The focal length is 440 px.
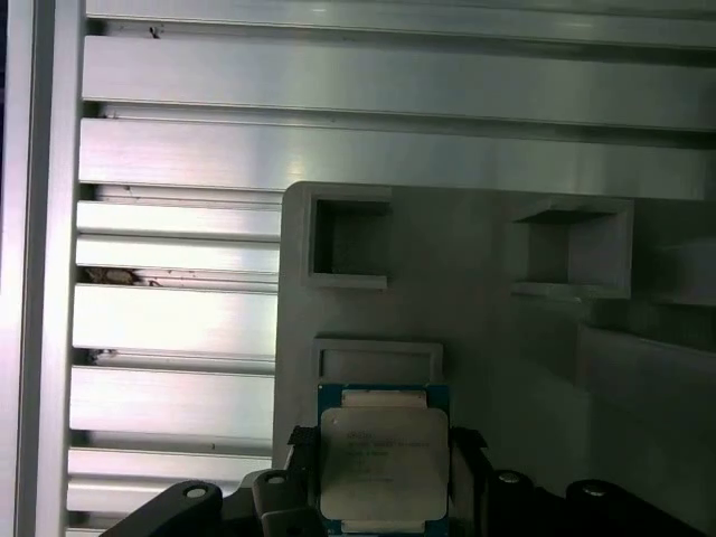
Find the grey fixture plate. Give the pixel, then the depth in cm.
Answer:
[470,291], 20.4 cm

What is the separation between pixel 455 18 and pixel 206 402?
219mm

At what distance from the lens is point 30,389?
209 millimetres

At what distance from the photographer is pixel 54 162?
20.8 centimetres

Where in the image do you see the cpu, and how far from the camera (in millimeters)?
(383,463), 140 millimeters

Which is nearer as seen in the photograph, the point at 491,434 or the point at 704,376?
the point at 704,376

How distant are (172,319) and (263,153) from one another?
0.295 ft

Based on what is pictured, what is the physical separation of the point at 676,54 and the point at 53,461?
14.10 inches

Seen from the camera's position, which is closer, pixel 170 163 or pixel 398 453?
pixel 398 453

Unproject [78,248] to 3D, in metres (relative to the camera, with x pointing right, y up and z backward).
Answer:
(-0.134, 0.012, -0.210)

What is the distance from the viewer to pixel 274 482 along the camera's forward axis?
10.9 centimetres

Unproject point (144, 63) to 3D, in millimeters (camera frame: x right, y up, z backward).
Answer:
(-101, 100, -208)

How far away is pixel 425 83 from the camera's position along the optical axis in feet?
0.688

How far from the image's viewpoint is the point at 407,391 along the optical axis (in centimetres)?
14.9

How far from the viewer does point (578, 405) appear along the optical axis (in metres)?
0.206

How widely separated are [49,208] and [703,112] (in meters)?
0.316

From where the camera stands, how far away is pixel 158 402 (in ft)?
0.693

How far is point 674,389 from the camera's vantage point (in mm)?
146
